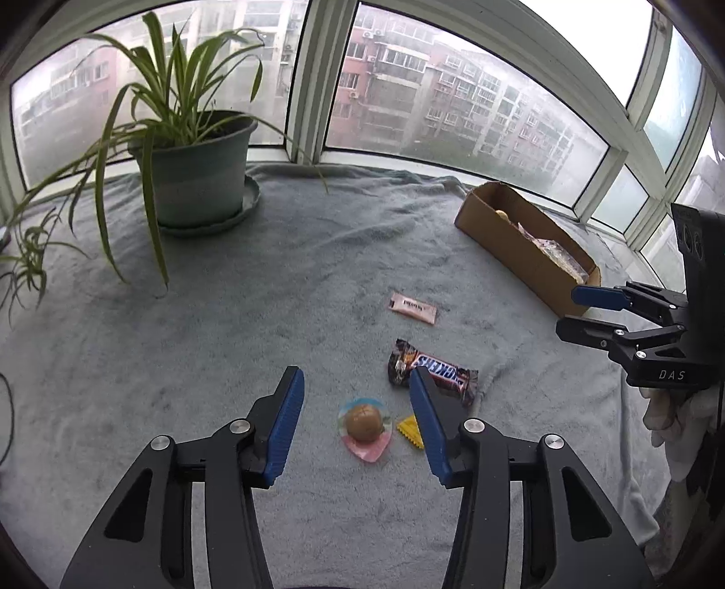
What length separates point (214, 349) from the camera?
0.20m

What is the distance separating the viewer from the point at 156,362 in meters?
0.18

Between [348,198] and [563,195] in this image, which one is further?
[563,195]

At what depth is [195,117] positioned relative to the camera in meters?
0.20

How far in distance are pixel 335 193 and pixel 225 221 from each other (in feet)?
0.56

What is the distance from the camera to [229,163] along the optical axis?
23.4 centimetres

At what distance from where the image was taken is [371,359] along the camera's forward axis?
0.23m

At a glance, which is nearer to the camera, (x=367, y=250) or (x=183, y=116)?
(x=183, y=116)

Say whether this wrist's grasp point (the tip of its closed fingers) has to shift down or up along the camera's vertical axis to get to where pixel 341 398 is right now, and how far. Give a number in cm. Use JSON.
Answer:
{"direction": "down", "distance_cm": 3.9}

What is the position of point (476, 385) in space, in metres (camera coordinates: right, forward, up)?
(0.104, 0.221, -0.074)

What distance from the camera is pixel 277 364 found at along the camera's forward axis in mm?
208

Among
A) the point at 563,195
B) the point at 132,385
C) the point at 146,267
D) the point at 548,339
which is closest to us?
the point at 132,385

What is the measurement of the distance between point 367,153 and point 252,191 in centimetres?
24.0

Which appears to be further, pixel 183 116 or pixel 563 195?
pixel 563 195

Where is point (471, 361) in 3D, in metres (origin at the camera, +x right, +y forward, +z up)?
(0.111, 0.249, -0.059)

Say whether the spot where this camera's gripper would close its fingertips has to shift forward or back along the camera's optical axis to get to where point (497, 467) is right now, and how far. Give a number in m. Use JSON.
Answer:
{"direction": "back", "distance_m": 0.076}

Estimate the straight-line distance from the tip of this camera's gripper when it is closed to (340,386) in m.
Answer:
0.09

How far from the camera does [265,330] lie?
0.22m

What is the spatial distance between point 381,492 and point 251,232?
0.935 ft

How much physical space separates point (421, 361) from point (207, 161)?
26.3 cm

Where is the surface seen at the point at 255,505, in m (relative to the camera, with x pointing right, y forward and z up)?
(-0.066, 0.137, -0.134)

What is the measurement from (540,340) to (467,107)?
1.436 feet

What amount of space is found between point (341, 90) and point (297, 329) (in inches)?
15.15

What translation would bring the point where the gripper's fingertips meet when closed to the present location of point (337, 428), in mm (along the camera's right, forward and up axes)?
(-14, 56, -57)

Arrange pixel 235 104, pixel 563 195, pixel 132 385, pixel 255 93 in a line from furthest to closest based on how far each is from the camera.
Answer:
pixel 563 195
pixel 235 104
pixel 255 93
pixel 132 385

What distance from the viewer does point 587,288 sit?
17.4 cm

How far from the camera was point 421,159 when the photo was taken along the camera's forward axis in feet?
1.62
